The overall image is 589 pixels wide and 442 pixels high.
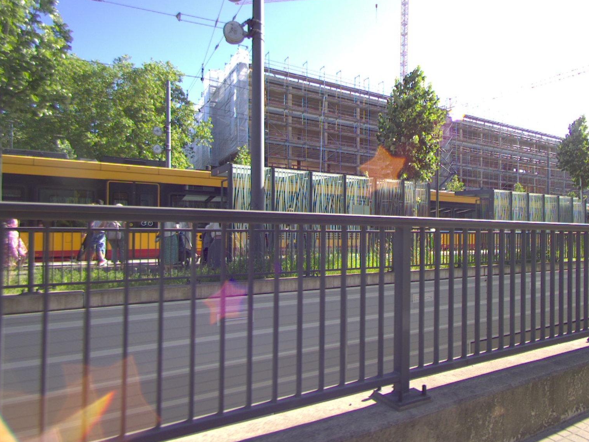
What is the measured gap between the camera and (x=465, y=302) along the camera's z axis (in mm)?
10373

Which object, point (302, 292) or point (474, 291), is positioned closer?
point (302, 292)

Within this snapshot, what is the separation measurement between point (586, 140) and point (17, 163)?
68.3 feet

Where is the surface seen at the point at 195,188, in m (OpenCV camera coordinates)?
(-3.42, -1.07, 13.56)

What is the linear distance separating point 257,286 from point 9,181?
8359 millimetres

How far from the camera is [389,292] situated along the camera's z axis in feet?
30.3

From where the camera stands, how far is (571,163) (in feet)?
51.5

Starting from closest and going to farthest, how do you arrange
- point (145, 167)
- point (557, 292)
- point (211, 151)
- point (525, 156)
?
point (557, 292), point (145, 167), point (211, 151), point (525, 156)

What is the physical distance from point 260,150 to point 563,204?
52.1ft

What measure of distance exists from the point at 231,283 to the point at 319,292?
201cm

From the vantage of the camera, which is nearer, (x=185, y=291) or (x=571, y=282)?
(x=571, y=282)

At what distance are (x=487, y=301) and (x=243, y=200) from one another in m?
7.59

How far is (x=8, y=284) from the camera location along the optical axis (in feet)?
23.3

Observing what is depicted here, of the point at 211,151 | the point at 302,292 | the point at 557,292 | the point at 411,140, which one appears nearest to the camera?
the point at 557,292

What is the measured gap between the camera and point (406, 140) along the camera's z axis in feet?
34.4

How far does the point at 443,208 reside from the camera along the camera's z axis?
22158 mm

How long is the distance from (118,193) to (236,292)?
9.31 metres

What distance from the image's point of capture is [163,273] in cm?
748

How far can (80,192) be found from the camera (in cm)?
1416

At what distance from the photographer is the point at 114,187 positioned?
1240 cm

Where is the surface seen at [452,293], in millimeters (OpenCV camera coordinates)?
(4339, 1914, 10175)

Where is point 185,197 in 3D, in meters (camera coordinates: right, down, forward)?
(-4.37, -0.92, 15.74)

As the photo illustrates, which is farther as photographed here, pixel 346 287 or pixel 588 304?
pixel 346 287
